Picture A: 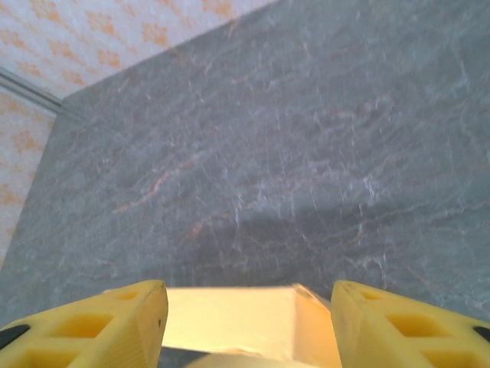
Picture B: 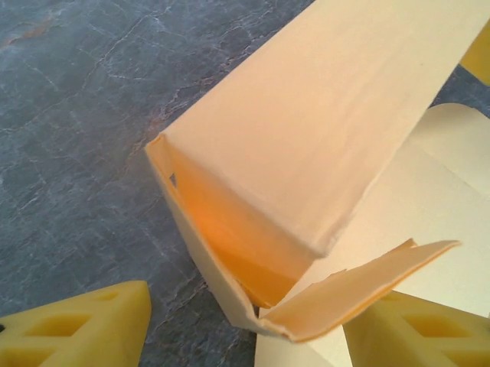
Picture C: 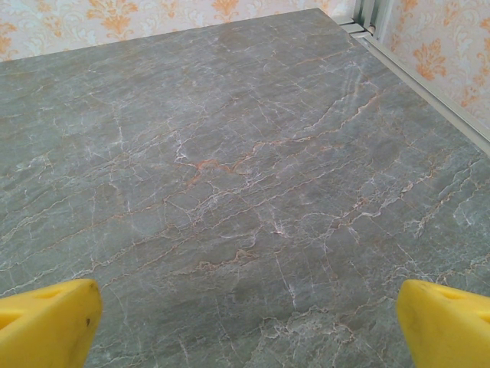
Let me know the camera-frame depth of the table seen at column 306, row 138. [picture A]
33.1 centimetres from the camera.
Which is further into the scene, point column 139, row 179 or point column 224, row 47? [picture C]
Point column 224, row 47 is the more distant one.
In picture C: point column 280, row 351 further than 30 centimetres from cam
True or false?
false
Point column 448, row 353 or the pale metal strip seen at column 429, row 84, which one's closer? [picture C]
I'd say point column 448, row 353.
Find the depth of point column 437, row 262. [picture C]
Estimated at 16.9 centimetres.
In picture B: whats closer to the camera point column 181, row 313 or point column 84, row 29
Point column 181, row 313 is nearer the lens.
